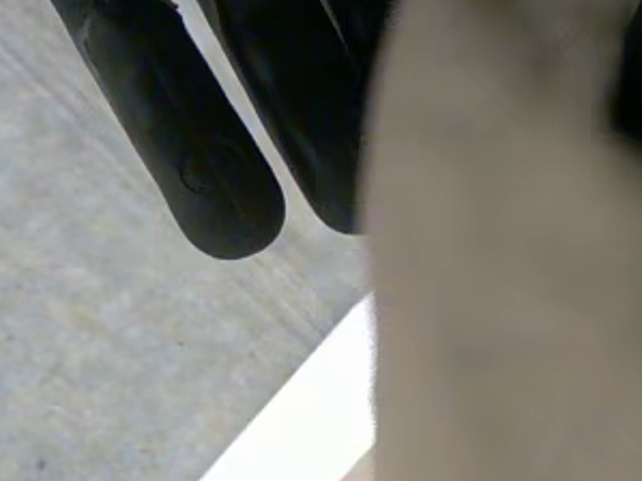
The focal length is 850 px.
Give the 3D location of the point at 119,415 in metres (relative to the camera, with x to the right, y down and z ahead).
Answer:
(-0.152, 0.135, 0.679)

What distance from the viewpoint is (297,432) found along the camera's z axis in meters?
0.621

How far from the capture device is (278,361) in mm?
722

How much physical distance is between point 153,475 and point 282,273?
188 mm

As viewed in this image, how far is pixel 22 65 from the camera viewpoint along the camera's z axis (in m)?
0.654

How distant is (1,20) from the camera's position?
0.649 metres

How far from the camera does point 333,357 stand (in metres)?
0.685

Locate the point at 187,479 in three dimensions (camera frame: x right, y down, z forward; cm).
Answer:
(-10.3, 19.1, 69.5)

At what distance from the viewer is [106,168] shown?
2.212 feet

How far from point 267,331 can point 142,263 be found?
0.378 ft

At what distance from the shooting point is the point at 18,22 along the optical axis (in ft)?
2.141

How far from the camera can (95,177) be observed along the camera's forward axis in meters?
0.672

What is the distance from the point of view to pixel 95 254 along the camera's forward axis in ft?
2.206

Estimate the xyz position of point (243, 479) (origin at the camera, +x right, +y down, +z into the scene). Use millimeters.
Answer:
(-54, 175, 631)
